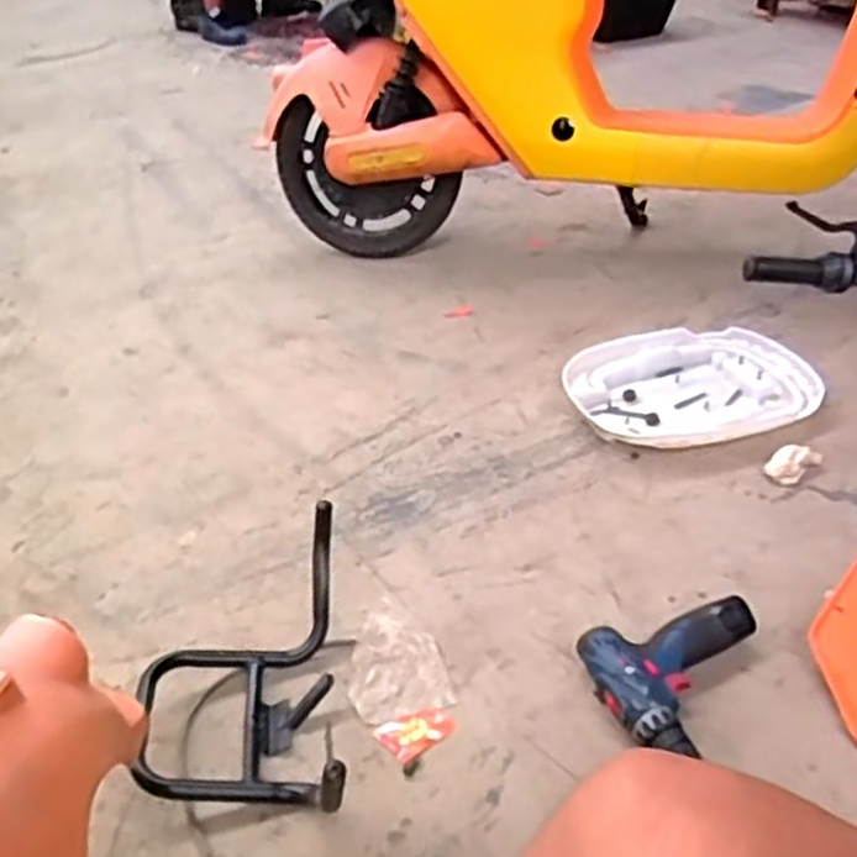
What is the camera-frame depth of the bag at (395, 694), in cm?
98.2
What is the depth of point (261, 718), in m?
0.850
